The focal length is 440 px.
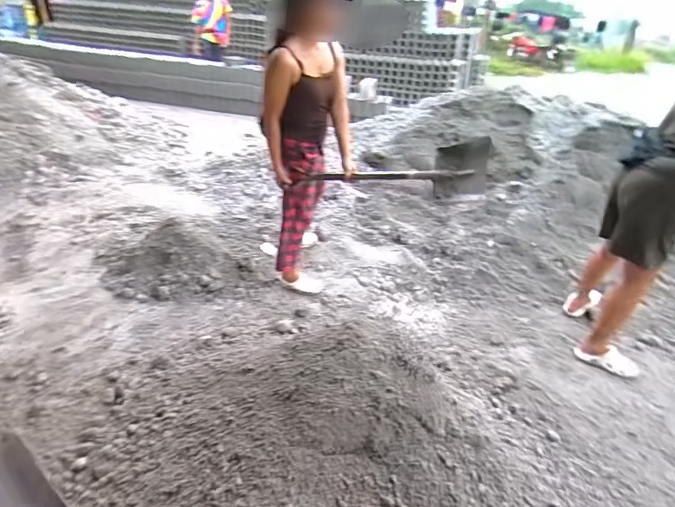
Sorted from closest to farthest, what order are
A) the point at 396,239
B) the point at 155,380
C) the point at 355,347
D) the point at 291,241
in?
the point at 355,347
the point at 155,380
the point at 291,241
the point at 396,239

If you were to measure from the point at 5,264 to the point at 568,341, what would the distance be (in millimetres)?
2770

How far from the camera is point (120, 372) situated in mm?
1657

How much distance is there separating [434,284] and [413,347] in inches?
46.83

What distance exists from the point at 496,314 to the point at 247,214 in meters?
1.603

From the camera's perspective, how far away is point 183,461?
3.918ft

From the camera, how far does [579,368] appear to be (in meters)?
1.848

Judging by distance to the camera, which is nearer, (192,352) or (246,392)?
(246,392)

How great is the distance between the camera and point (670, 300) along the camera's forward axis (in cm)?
227.5

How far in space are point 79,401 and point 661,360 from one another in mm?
2377

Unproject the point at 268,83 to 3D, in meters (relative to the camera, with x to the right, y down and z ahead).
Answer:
(-0.281, -0.693, 1.800)

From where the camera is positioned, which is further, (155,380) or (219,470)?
(155,380)

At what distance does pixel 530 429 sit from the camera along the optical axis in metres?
1.587

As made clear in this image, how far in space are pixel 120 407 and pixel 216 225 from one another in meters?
1.278

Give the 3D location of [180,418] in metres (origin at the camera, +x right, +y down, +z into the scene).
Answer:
(-0.486, 0.509, 1.358)

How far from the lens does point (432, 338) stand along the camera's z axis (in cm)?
207.5

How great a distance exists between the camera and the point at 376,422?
1.112 metres

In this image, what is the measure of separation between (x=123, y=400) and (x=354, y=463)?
35.58 inches

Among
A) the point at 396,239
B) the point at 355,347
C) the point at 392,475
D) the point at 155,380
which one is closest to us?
the point at 392,475

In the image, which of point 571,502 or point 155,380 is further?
point 155,380

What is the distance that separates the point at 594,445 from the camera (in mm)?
1589

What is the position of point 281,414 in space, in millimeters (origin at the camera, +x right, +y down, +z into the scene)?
(-146, 418, 1146)

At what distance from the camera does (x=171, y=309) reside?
2.003 metres
